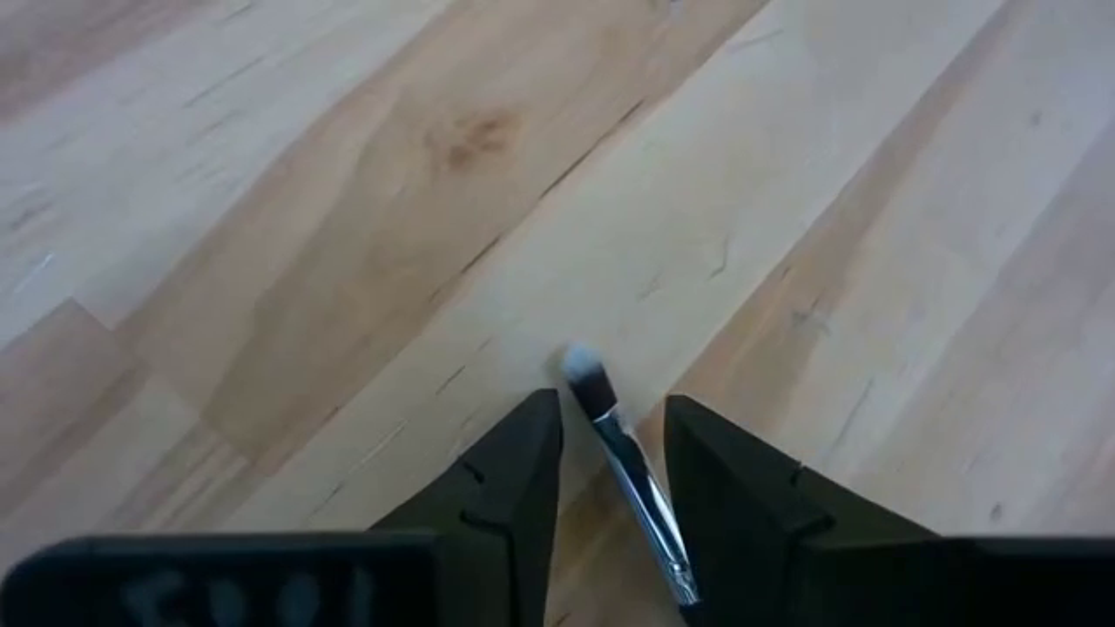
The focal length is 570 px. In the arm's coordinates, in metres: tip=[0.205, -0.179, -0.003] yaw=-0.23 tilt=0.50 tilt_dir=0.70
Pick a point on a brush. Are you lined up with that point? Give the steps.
Brush: at (582, 364)
Where the gripper would land: (614, 416)
Error right in the image ≈ -0.009 m
Error up in the image ≈ 0.010 m
Image right, in the arm's axes = (cos(yaw), sin(yaw)) = (cos(-0.23), sin(-0.23)) = (0.974, -0.228)
Image up, in the arm's axes = (-sin(yaw), cos(yaw)) = (0.228, 0.974)
Move = error right · image right + error up · image up = -0.009 · (0.974, -0.228) + 0.010 · (0.228, 0.974) = (-0.006, 0.012) m
Target = tip + move = (0.205, -0.179) + (-0.006, 0.012) = (0.199, -0.167) m
Distance to move = √((-0.006)² + 0.012²) = 0.013 m
Lined up (within 0.02 m)? 0.013 < 0.02, so yes
